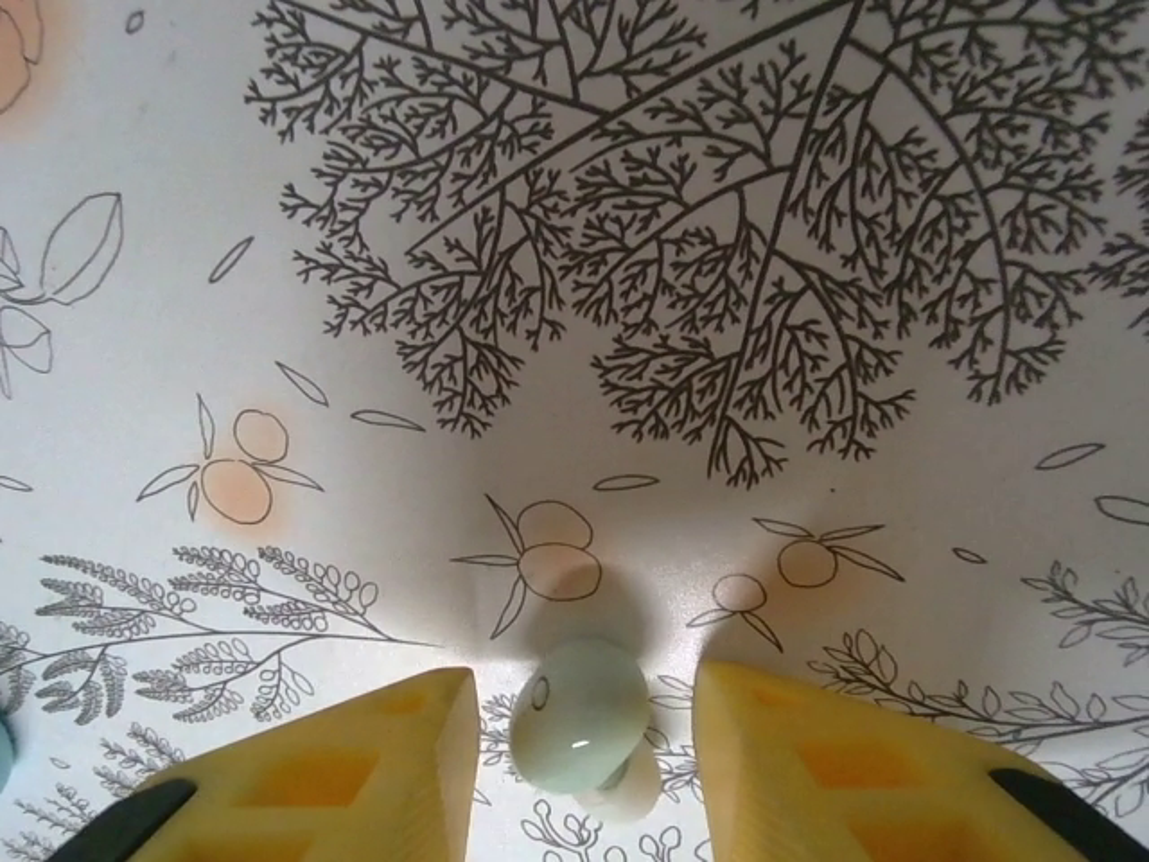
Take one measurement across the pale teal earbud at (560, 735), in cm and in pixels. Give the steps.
Actual size ≈ 1.7 cm
Opposite edges: (511, 742), (649, 723)
Size in pixels = √((649 - 511)² + (742 - 723)²) = 139 px
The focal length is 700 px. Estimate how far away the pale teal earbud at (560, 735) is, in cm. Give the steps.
Depth = focal length × actual size / size in pixels = 700 × 1.7 / 139 = 8.6 cm
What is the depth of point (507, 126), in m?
0.070
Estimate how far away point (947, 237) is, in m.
0.065
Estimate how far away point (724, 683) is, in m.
0.083
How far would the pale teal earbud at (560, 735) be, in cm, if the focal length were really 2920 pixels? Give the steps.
Depth = focal length × actual size / size in pixels = 2920 × 1.7 / 139 = 35.7 cm
